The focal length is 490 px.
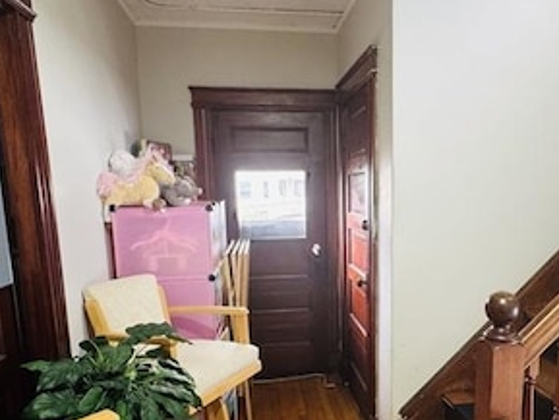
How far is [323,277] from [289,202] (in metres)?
0.62

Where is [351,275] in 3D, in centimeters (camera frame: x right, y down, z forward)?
(51, 47, 328)

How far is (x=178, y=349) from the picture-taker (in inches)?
86.5

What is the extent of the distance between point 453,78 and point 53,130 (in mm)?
1692

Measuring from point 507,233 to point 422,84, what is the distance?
2.76ft

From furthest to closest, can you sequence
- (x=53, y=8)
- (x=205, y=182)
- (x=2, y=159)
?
(x=205, y=182) → (x=53, y=8) → (x=2, y=159)

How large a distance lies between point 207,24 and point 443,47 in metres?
1.80

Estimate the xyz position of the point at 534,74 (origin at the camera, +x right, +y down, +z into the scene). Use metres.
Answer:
(1.25, -0.64, 2.32)

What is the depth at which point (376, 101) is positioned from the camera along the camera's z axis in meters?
2.56

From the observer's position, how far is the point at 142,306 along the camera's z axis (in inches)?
88.3

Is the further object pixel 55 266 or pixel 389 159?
pixel 389 159

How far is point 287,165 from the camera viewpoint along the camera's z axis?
363cm

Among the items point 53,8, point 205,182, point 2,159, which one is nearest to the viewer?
point 2,159

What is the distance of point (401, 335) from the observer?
2.30m

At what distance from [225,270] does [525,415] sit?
6.12 ft

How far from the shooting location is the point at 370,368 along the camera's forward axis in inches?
106

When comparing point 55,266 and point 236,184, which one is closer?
point 55,266

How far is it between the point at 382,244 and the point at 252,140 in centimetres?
150

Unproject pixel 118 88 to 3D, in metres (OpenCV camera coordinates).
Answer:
(-0.85, -0.64, 2.97)

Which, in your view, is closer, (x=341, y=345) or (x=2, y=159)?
(x=2, y=159)

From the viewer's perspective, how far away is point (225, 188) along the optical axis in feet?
11.9

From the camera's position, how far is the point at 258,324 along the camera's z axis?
3.65 meters

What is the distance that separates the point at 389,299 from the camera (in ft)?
7.69
